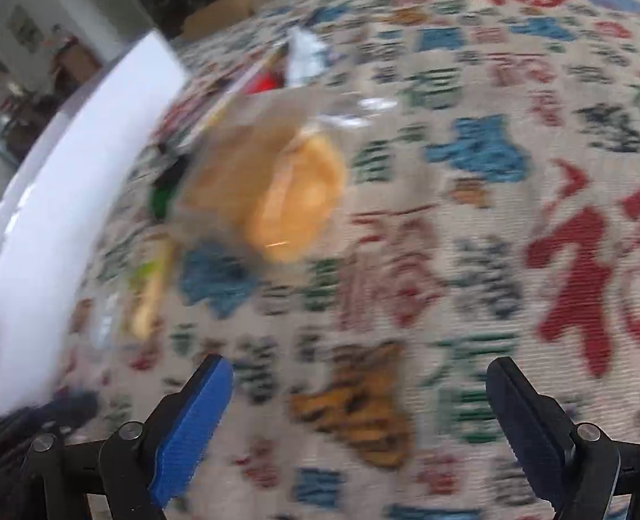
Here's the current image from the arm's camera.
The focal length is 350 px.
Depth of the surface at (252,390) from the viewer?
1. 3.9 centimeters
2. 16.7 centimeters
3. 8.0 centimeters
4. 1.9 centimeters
2. 16.7 centimeters
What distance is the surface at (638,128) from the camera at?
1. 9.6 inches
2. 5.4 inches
2. 5.4 inches
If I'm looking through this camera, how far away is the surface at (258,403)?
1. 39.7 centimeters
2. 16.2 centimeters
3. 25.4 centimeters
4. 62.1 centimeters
2. 16.2 centimeters
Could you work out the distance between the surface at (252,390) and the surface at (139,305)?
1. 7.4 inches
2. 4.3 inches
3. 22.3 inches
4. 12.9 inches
2. 4.3 inches
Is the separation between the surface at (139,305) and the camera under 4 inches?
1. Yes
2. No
2. No
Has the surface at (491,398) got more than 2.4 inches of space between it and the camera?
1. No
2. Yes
2. Yes
